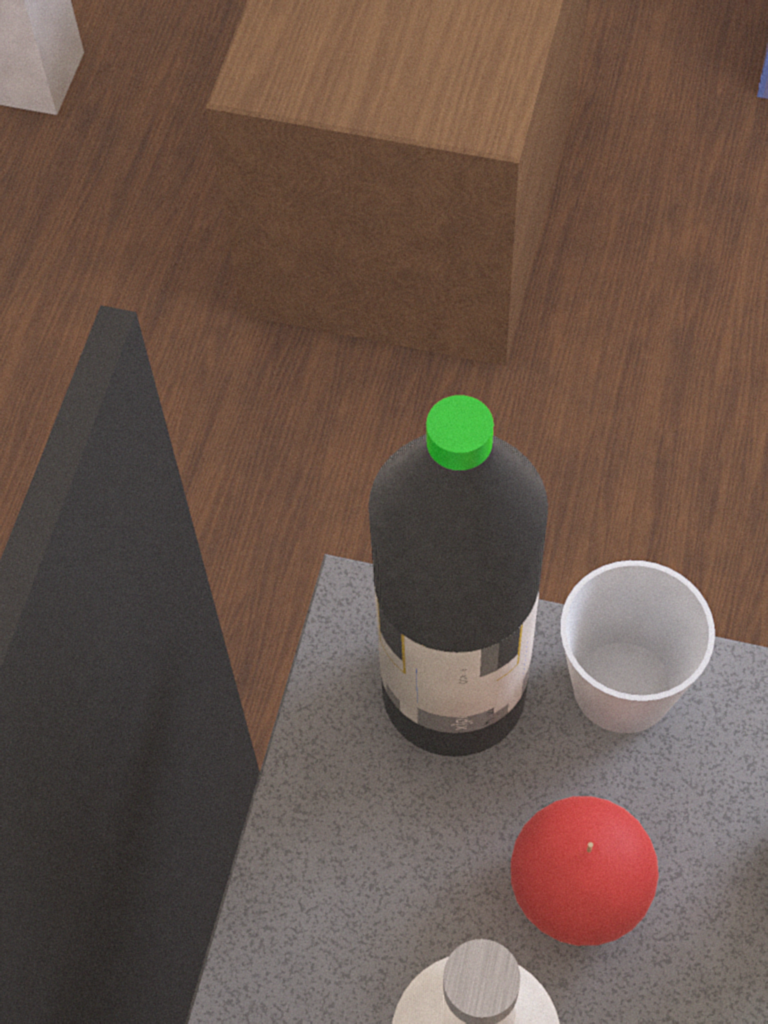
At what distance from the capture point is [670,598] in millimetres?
1001

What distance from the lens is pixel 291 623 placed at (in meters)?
1.973

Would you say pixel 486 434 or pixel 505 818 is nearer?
pixel 486 434

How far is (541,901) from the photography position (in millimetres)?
924

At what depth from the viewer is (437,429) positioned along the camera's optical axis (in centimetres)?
77.2

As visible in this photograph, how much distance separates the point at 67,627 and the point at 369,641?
22.2cm

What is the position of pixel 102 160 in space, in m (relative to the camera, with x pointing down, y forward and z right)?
(-0.470, 2.302, -0.376)

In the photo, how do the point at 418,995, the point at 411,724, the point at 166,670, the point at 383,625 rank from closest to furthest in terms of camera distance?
the point at 418,995 → the point at 383,625 → the point at 411,724 → the point at 166,670

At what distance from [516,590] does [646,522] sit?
3.934 ft

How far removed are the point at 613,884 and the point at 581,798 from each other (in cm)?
5.5

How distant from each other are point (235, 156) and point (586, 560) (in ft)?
1.997

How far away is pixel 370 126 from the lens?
1.810 metres

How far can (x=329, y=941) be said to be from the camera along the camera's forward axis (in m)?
0.976

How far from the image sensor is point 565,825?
3.052 feet

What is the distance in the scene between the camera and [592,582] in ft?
3.247

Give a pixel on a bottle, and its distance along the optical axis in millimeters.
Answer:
[456, 580], 819 millimeters

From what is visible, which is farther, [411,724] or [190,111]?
[190,111]

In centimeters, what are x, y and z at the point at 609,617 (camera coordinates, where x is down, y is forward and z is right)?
(6.3, 102.9, 13.5)
